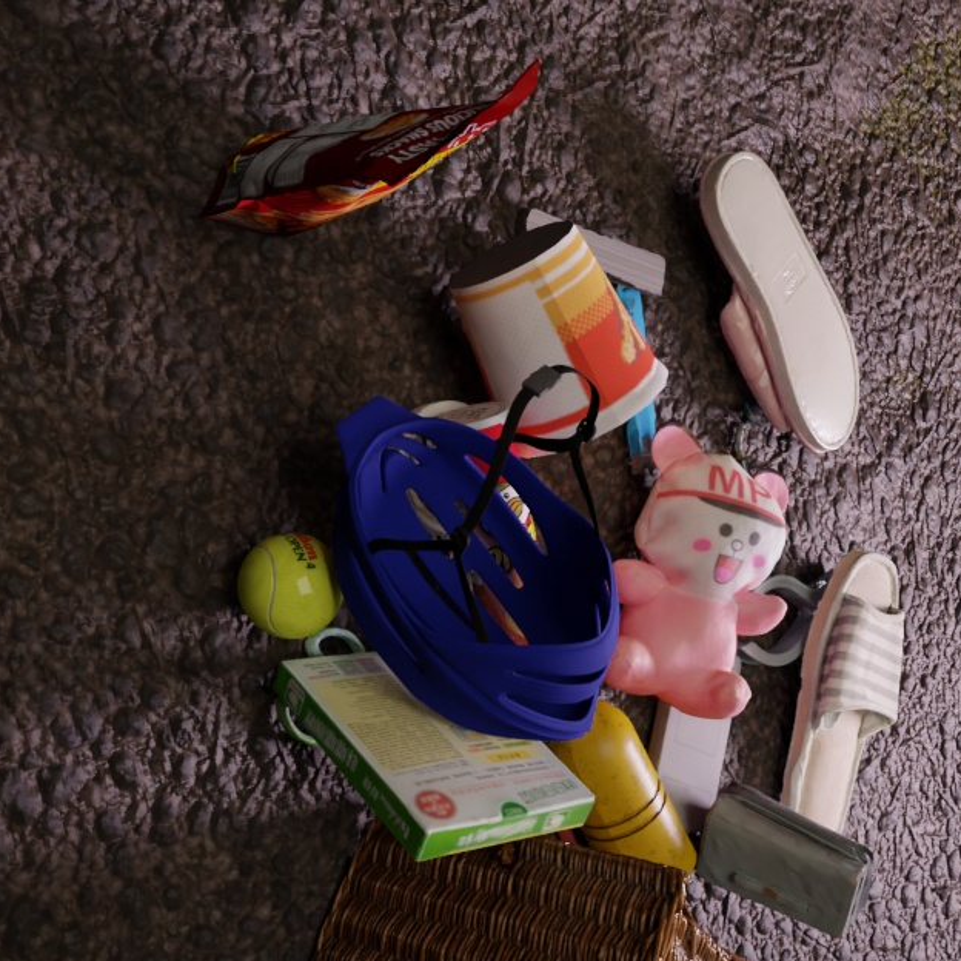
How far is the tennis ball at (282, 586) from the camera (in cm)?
86.8
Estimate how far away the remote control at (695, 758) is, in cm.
113.0
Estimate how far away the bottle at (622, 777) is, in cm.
103.9
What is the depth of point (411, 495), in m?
0.970
